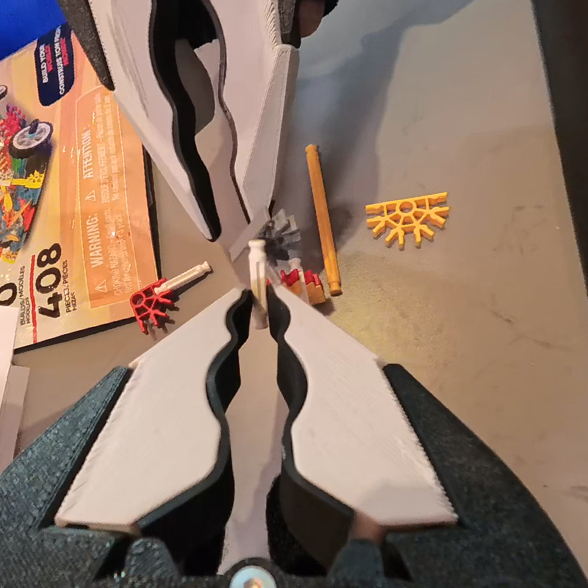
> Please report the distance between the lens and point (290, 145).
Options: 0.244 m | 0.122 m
0.244 m
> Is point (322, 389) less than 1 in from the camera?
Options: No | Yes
No
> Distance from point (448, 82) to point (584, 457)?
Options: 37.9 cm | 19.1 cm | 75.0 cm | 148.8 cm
19.1 cm
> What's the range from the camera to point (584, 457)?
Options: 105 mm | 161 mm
161 mm
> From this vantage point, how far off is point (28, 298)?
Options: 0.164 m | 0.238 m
0.238 m
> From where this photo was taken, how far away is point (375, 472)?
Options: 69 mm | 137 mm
69 mm
